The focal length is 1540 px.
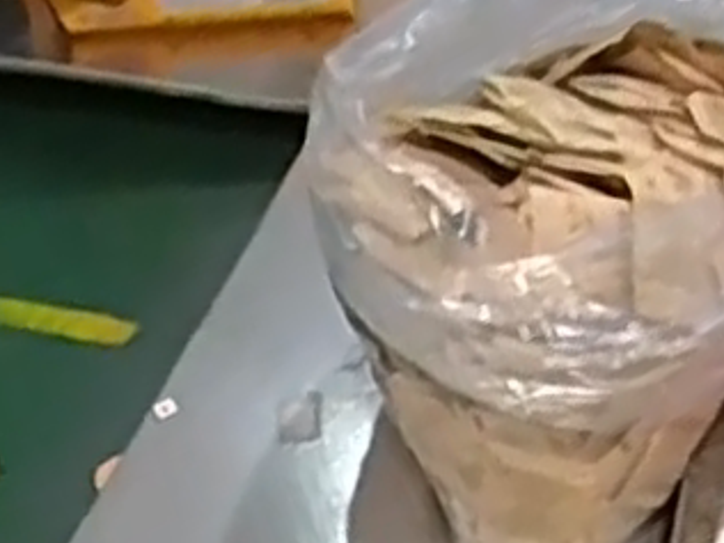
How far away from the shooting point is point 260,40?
3.462 feet

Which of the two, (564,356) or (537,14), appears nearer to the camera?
(564,356)

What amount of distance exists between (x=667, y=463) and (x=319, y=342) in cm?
20.7

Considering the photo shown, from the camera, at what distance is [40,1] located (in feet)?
3.507

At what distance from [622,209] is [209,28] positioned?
0.494m

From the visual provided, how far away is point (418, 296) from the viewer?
0.648 m

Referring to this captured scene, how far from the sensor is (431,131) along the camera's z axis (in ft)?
2.335

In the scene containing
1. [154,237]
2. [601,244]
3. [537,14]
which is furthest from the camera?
[154,237]

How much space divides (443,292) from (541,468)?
0.088 metres

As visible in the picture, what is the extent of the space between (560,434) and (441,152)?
5.59 inches

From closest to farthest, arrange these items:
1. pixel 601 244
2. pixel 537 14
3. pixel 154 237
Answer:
pixel 601 244
pixel 537 14
pixel 154 237

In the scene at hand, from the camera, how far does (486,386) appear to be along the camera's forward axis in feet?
2.117

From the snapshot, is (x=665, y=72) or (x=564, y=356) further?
(x=665, y=72)

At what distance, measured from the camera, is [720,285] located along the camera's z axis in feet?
2.133

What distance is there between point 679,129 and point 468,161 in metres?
0.127

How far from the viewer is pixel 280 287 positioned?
82.5cm

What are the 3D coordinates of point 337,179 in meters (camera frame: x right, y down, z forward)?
(-0.010, -0.039, 0.648)

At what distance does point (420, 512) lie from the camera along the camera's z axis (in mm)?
767

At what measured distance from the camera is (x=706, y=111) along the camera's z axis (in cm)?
77.4

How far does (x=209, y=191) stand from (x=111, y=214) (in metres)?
0.092

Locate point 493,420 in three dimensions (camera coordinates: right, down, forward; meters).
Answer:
(0.057, 0.064, 0.661)

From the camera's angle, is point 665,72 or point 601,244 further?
point 665,72

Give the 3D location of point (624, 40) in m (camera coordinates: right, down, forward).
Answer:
(0.137, -0.121, 0.794)
